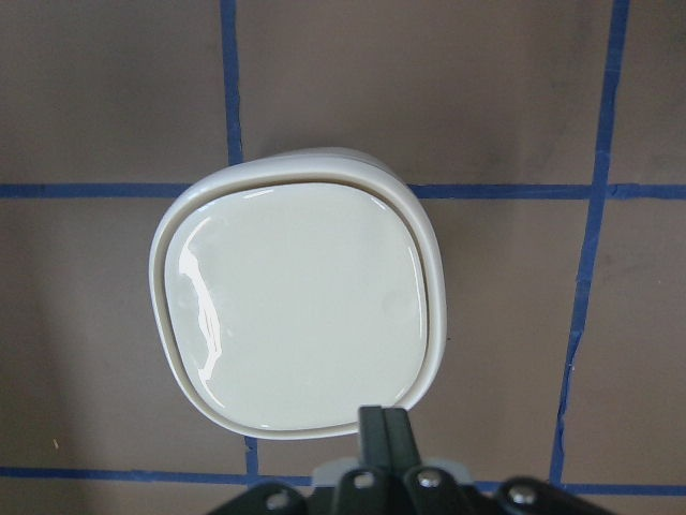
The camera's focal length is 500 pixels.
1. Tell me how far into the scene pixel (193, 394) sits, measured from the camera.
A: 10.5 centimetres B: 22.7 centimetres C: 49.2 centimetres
B
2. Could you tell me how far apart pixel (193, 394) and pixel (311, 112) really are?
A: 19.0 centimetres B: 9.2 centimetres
A
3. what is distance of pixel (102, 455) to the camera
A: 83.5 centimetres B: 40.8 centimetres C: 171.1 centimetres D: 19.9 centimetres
B
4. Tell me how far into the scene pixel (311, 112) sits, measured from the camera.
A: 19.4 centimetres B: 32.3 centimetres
B
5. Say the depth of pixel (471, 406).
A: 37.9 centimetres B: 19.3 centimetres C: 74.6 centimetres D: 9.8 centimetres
A
